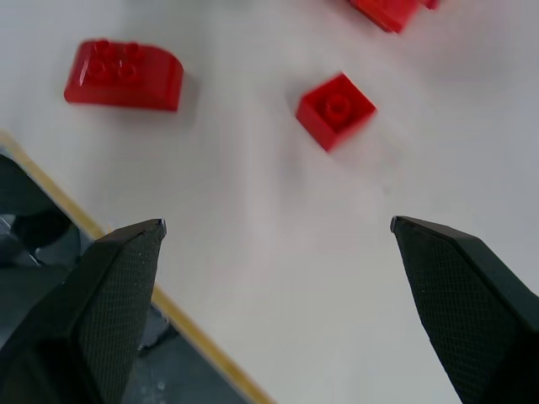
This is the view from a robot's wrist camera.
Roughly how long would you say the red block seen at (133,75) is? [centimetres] 6.0 centimetres
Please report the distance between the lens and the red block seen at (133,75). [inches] 7.1 inches
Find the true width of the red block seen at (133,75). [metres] 0.034 metres
